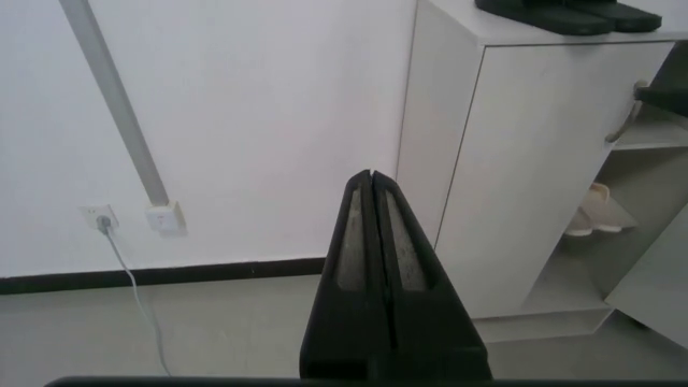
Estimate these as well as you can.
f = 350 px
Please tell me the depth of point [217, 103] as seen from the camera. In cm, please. 75.7 centimeters.
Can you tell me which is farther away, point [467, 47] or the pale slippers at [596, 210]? The pale slippers at [596, 210].
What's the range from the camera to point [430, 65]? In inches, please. 24.1 inches.
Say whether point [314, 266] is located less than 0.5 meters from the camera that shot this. No.
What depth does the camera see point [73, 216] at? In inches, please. 35.0 inches.
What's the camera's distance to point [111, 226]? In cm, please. 92.1 centimeters.
